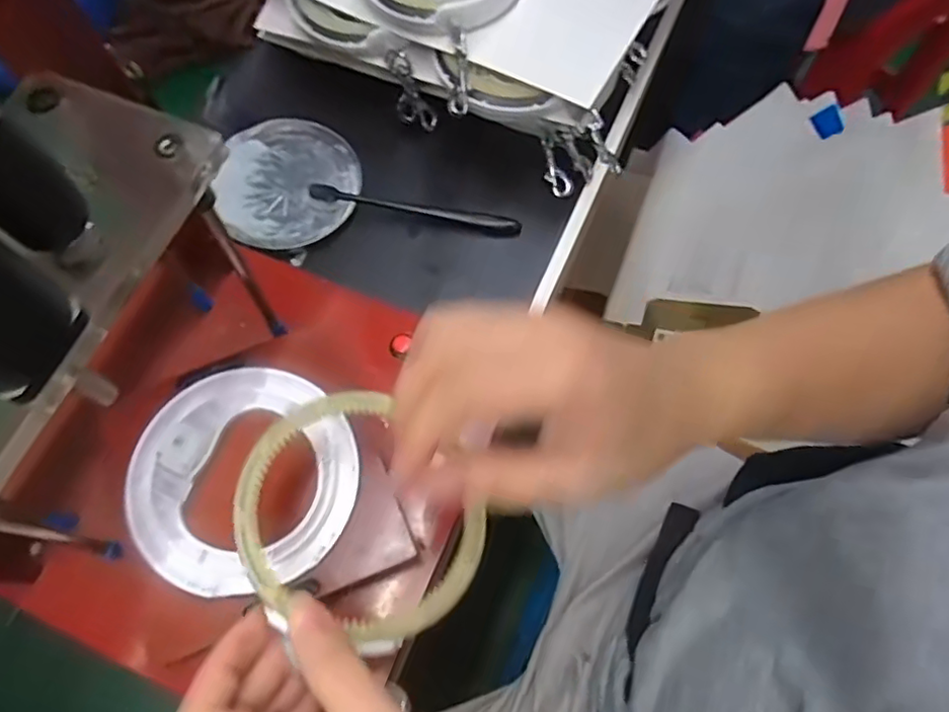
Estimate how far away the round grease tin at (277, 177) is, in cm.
52.0
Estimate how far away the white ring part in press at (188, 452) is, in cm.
35.6
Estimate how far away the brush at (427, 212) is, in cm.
50.6
